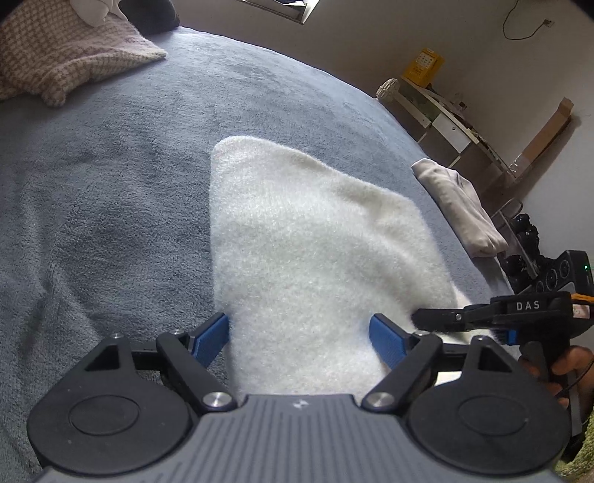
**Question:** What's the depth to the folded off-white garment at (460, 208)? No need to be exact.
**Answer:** The camera is 50 centimeters from the folded off-white garment at (460, 208).

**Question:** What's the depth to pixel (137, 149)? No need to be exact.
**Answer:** The camera is 23 centimeters from pixel (137, 149).

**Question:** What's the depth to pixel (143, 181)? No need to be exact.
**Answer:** The camera is 21 centimeters from pixel (143, 181).

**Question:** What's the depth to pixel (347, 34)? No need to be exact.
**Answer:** The camera is 128 centimeters from pixel (347, 34).

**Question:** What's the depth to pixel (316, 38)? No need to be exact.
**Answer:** The camera is 129 centimeters from pixel (316, 38).

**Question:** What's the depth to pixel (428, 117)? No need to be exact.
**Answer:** The camera is 138 centimeters from pixel (428, 117).

